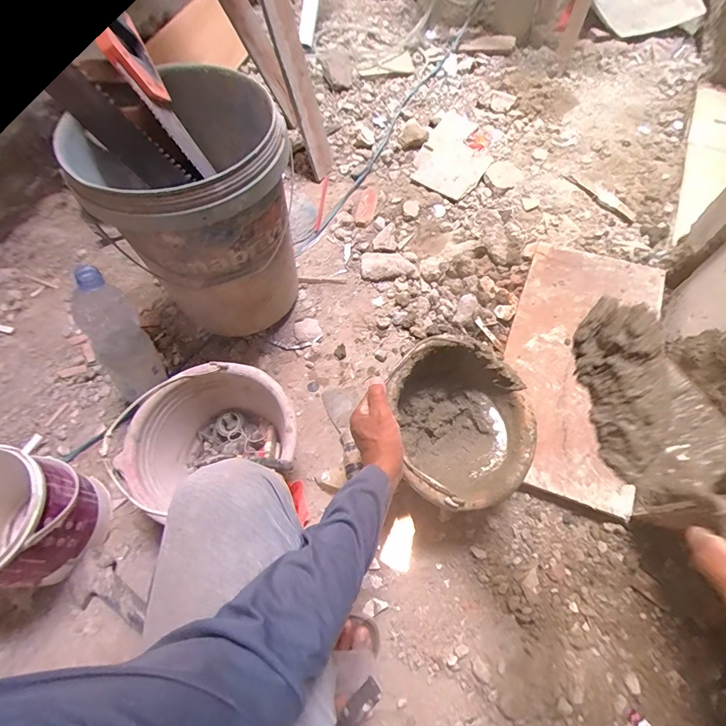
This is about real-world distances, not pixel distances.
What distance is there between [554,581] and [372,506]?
15.57 inches

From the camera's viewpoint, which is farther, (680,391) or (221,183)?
(221,183)

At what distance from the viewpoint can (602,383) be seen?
331mm

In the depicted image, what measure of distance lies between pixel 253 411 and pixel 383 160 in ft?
2.632

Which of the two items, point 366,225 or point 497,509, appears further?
point 366,225

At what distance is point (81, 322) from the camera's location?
0.582 m

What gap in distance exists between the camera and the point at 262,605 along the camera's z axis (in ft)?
1.103

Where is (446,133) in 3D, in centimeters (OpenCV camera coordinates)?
(24.2, -66.7, 112.3)

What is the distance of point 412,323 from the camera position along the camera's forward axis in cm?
85.2

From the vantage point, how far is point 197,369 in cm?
63.8

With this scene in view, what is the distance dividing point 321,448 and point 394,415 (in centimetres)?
26.7

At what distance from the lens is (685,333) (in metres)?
0.724

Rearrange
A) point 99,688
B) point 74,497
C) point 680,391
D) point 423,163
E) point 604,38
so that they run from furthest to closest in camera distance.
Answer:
point 604,38 > point 423,163 > point 74,497 > point 680,391 > point 99,688

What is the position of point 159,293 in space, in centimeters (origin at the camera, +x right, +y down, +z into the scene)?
(-47.8, -16.4, 90.7)

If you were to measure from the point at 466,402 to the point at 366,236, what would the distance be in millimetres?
515

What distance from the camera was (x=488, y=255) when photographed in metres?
0.904

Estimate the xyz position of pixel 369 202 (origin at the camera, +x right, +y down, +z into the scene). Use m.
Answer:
(0.018, -0.423, 1.016)

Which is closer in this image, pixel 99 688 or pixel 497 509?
pixel 99 688

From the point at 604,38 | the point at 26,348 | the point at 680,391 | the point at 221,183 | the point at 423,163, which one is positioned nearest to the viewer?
the point at 680,391

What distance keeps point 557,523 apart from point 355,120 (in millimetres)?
1173

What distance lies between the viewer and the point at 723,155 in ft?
3.505

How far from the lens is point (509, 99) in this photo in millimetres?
1197

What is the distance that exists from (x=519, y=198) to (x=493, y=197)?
0.064m
